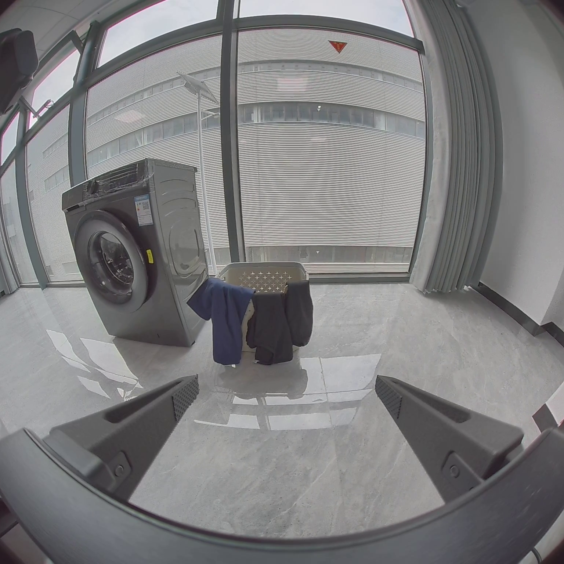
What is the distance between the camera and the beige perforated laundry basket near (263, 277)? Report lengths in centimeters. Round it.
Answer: 93 cm
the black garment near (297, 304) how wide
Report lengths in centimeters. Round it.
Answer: 10 cm
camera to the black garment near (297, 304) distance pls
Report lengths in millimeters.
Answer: 675 mm
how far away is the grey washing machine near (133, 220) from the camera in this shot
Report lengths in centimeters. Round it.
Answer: 58 cm
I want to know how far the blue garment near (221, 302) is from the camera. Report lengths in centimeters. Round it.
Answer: 67 cm
